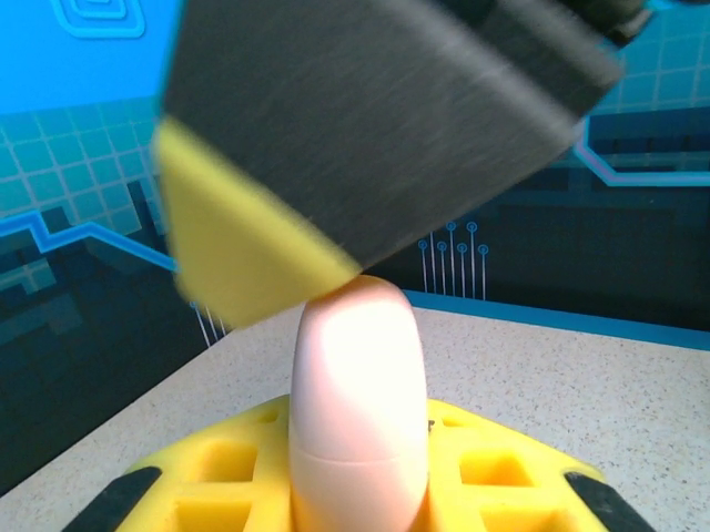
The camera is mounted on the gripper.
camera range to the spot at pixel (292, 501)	0.06 meters.
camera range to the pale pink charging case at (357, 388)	0.06 meters.
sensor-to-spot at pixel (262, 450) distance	0.07 meters.
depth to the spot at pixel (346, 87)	0.05 meters.
